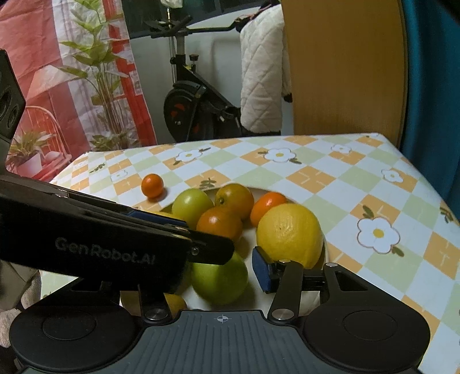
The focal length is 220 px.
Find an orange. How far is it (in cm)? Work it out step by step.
Position in the image: (272, 199)
Edges: (250, 219), (280, 193)
Apparent size = √((280 - 250)² + (219 - 193)²) = 40 px
Physical size ≈ 4.0 cm
Depth = focal length × physical size / apparent size = 220 × 4.0 / 40 = 22.0 cm
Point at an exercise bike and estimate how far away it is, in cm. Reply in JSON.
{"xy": [197, 112], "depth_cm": 117.9}
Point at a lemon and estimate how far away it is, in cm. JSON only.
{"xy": [289, 233], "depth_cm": 15.1}
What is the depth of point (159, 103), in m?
1.444
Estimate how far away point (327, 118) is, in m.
0.481
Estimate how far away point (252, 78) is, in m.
0.654
